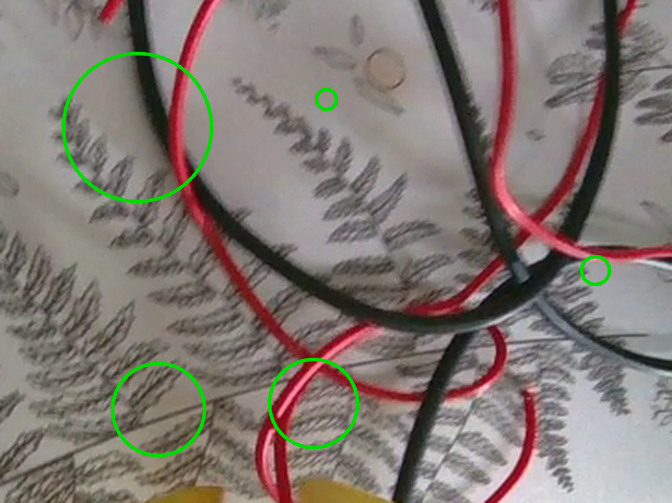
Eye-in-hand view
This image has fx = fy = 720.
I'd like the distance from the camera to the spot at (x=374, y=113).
About 12.9 cm

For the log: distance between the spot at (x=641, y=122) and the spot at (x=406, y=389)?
About 7.5 cm

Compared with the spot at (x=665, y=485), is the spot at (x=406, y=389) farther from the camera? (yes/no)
No

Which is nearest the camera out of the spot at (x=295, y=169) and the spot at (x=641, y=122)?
The spot at (x=295, y=169)

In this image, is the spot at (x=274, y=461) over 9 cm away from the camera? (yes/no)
Yes

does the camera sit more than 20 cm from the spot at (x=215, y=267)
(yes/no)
No

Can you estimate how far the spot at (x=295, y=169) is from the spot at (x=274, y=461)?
About 4.8 cm

